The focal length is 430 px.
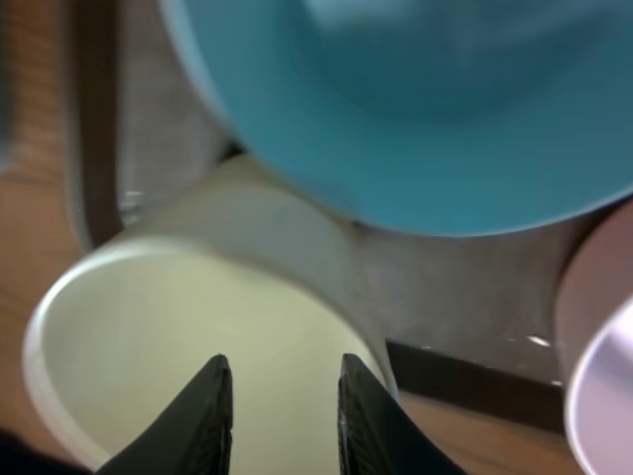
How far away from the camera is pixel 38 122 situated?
6.08 inches

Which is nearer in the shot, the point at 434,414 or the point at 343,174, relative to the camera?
the point at 343,174

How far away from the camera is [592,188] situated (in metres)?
0.096

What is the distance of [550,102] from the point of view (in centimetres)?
12.0

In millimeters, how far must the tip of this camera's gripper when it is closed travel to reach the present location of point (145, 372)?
45

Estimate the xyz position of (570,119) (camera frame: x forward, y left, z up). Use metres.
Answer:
(0.112, -0.063, 0.030)

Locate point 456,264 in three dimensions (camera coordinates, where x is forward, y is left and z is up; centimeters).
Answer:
(15.8, -5.0, -1.0)

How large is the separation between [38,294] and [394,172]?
180 millimetres

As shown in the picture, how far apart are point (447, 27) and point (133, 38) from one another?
0.319 ft

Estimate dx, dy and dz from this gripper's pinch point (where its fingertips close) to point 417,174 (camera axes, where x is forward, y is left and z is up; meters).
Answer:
(0.025, -0.036, 0.052)

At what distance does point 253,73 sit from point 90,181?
3.47 inches

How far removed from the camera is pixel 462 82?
12.8 cm

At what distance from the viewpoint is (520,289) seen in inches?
6.28

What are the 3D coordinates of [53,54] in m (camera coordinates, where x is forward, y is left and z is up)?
(0.142, 0.093, 0.064)

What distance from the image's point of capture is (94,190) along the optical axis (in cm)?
15.8

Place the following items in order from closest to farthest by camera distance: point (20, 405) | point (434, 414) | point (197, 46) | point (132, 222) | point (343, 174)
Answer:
point (197, 46)
point (343, 174)
point (132, 222)
point (434, 414)
point (20, 405)

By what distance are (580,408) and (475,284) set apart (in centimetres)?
4.9

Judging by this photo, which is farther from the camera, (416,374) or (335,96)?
(416,374)

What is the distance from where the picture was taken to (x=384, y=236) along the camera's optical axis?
0.514 ft

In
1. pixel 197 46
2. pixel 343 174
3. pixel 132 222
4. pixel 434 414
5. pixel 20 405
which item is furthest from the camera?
pixel 20 405

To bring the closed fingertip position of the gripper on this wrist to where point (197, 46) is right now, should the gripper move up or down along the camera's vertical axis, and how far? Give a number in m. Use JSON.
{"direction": "up", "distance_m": 0.075}

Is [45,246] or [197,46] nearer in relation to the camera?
[197,46]

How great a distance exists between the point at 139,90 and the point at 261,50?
2.22 inches

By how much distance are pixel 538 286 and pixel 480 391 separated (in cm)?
5.0

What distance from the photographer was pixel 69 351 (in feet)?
0.322

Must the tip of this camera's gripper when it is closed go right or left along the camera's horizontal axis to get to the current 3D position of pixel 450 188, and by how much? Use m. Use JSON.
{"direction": "right", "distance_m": 0.043}

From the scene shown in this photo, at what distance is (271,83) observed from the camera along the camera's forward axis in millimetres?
112
